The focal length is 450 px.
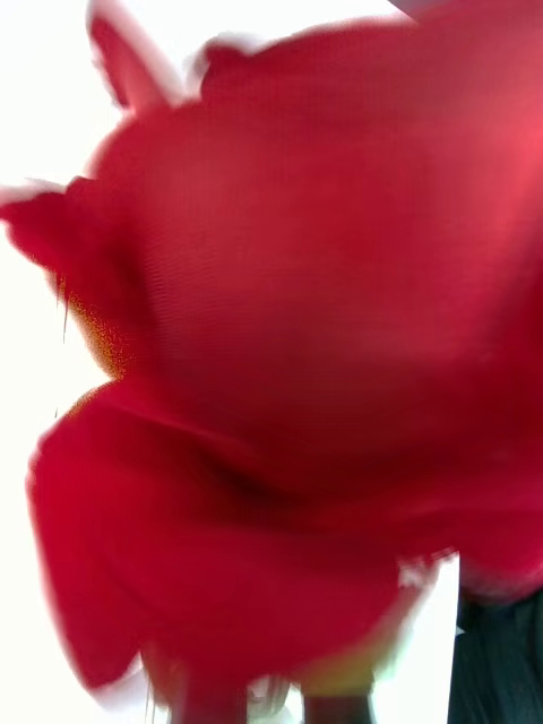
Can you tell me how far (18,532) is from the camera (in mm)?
194

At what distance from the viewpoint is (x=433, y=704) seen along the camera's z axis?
0.638 ft

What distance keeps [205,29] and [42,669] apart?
328 millimetres

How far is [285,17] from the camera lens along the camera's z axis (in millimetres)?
260

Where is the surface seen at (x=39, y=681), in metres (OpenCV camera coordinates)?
(-0.103, 0.145, 0.200)

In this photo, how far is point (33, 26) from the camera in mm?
188

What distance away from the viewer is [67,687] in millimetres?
206

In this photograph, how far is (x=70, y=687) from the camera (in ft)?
0.679

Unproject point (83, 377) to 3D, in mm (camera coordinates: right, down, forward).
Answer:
(-85, 6, 207)

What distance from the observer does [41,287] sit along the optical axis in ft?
0.650

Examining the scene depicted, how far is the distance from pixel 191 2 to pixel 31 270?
16.8cm

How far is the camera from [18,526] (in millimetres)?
194

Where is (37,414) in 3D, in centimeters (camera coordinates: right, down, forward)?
(-10.2, 2.3, 19.7)

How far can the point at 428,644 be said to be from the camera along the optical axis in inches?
7.69

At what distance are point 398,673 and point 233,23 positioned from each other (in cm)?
34.1
